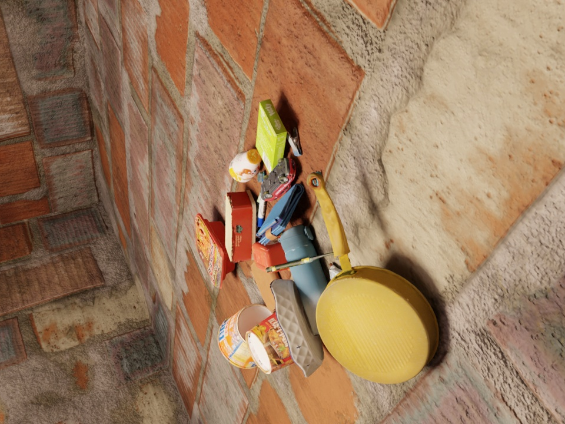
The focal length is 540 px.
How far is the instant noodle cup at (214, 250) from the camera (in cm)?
156.3
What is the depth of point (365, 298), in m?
0.82
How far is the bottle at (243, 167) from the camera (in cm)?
121.9
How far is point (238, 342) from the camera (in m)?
1.33
